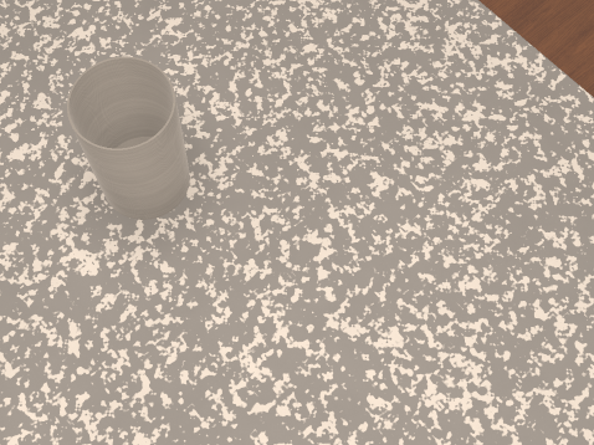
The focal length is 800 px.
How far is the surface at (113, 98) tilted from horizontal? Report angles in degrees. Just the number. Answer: 90
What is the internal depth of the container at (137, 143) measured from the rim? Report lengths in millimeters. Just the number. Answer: 92
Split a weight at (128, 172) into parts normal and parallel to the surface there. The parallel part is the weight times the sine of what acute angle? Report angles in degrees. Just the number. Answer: 90
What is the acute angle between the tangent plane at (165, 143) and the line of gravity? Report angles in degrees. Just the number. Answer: 0
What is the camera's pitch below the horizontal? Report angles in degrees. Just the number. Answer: 68
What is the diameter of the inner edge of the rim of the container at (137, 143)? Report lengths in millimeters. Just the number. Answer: 57
